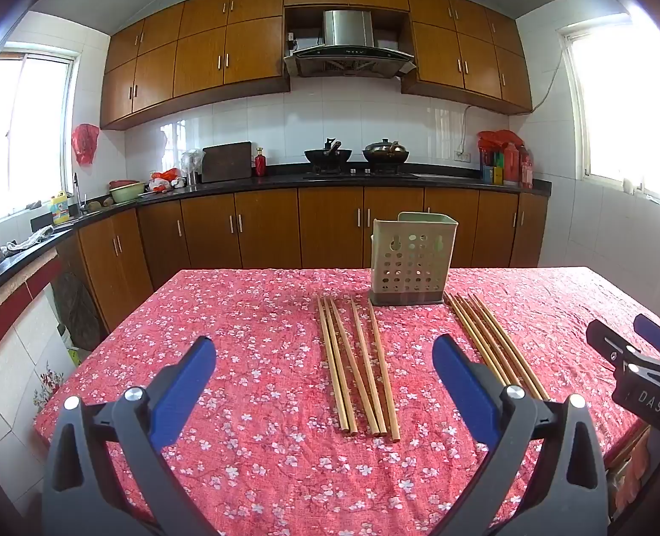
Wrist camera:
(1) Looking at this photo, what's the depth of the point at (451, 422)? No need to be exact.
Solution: roughly 21 cm
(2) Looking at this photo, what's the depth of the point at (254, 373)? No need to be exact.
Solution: roughly 29 cm
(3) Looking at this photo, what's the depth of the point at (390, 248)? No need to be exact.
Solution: roughly 39 cm
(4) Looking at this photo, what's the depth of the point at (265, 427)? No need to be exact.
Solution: roughly 21 cm
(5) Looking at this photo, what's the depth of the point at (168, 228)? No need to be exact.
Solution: roughly 148 cm
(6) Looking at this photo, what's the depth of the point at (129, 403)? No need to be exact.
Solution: roughly 6 cm
